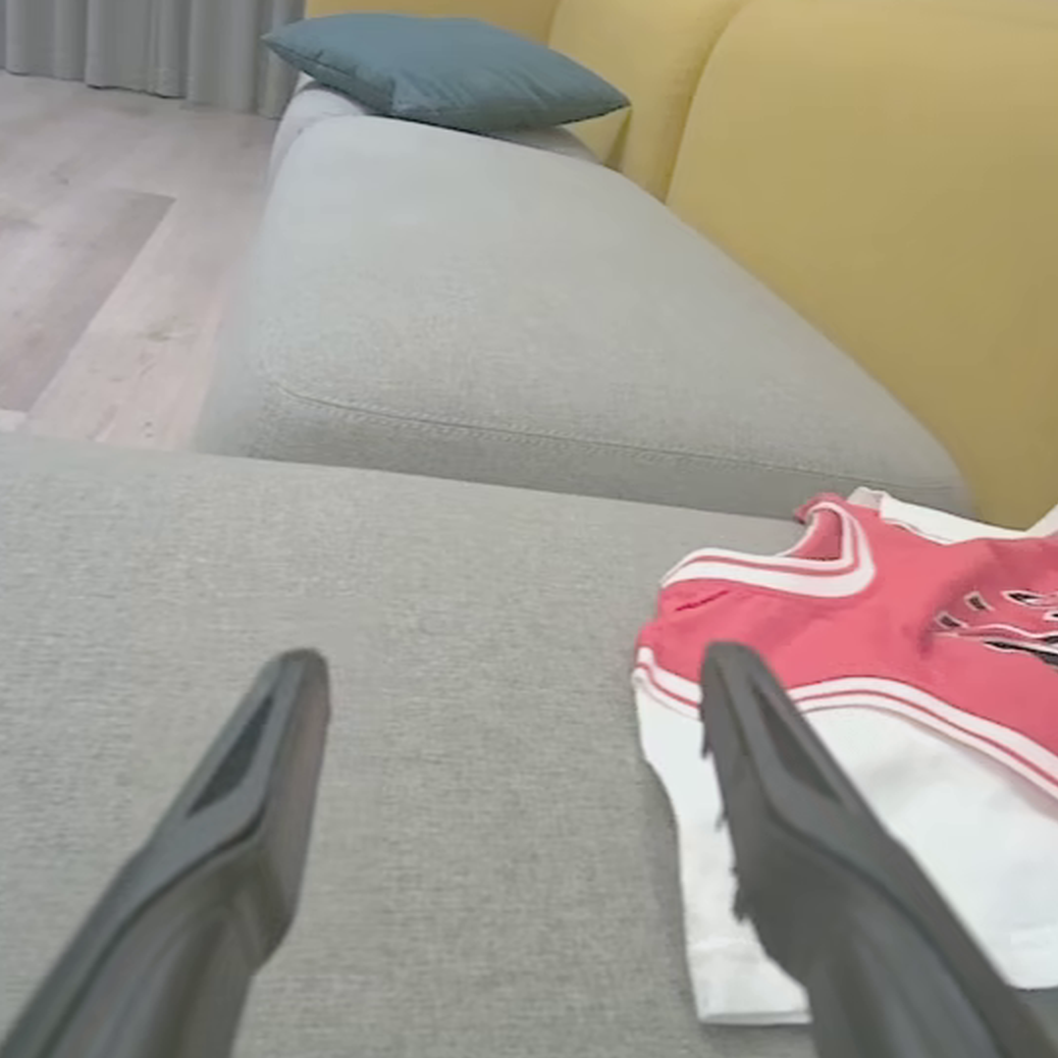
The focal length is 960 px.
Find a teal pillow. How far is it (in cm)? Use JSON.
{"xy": [452, 73], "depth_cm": 152.5}
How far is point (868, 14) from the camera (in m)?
1.070
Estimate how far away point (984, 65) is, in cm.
83.8
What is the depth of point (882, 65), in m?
0.985
